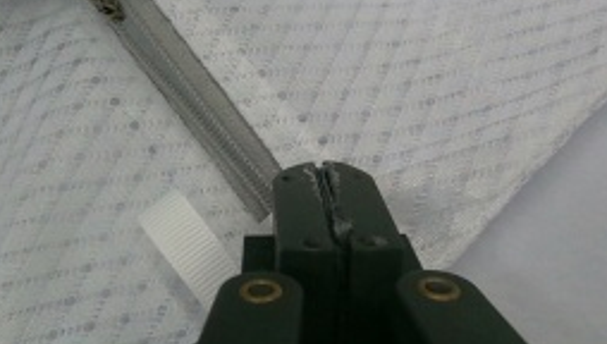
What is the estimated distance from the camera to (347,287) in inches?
2.96

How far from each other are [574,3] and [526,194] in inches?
2.16

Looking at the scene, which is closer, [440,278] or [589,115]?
[440,278]

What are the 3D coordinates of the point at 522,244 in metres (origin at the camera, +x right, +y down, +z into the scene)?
(0.046, 0.015, 0.110)

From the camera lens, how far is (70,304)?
9.5 cm

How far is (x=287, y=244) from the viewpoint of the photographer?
77 millimetres

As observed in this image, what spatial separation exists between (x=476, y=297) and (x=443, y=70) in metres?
0.07

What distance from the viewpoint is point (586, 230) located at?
110 millimetres

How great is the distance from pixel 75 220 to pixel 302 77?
6.2 centimetres

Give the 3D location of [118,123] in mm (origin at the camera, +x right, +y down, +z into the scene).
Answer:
(-42, -11, 116)

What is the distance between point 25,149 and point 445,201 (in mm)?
93

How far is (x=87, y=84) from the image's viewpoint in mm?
122

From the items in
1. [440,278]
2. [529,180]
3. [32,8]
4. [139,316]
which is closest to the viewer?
[440,278]

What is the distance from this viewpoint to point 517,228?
0.364 ft

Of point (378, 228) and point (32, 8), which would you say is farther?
point (32, 8)

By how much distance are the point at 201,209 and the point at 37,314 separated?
3.7 cm

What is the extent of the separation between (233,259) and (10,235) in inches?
1.81

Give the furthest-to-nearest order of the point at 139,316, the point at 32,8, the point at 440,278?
1. the point at 32,8
2. the point at 139,316
3. the point at 440,278

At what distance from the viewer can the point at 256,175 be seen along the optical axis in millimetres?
104

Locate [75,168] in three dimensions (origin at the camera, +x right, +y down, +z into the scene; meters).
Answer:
(-0.049, -0.001, 0.110)

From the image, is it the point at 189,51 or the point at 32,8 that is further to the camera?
the point at 32,8

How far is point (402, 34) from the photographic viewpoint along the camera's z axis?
137 mm

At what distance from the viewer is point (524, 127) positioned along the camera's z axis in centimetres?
12.0
